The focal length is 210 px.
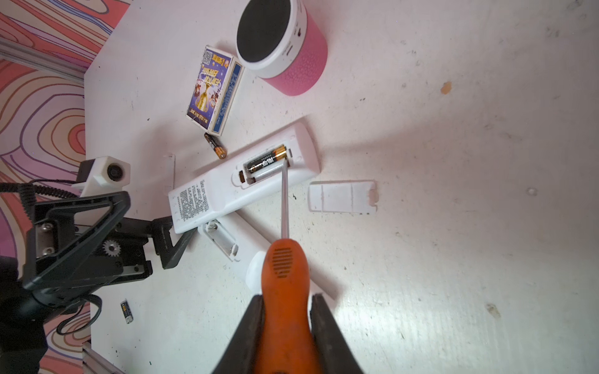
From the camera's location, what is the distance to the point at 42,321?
0.729ft

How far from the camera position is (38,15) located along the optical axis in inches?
18.81

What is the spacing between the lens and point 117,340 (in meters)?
0.444

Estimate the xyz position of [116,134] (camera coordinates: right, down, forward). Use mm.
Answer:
(-381, -109, 466)

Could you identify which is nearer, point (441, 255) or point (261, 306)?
point (261, 306)

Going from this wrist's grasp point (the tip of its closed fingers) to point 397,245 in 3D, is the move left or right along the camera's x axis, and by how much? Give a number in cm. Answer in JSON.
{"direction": "right", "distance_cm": 8.4}

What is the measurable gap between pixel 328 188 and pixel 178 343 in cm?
32.5

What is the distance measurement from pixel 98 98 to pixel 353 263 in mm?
703

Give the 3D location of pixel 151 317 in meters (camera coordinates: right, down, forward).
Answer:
(-0.237, 0.213, 0.364)

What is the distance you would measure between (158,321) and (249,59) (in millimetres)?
403

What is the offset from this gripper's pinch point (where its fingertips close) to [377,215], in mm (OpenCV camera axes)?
(72, -29, 71)

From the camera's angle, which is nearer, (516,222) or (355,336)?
(516,222)

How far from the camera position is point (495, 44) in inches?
5.13

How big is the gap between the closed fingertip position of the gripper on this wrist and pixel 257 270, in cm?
12.0

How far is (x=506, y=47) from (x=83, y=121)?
0.922 meters

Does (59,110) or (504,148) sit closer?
(504,148)

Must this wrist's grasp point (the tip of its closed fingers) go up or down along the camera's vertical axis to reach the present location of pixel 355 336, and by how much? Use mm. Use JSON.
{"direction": "down", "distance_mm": 66}

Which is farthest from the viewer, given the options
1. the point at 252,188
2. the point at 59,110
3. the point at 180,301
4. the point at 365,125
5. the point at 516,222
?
the point at 59,110

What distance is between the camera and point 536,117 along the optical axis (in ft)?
0.395

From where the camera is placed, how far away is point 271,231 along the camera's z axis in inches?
8.79

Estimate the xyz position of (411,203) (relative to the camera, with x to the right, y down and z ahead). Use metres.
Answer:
(0.090, 0.011, 0.153)

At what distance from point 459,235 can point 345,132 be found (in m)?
0.107

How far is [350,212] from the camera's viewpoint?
177 millimetres

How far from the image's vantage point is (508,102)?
4.97 inches

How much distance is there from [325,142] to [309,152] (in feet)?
0.060

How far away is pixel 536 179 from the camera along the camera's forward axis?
120 millimetres

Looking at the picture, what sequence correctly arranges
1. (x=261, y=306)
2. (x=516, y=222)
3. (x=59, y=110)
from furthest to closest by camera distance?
1. (x=59, y=110)
2. (x=516, y=222)
3. (x=261, y=306)
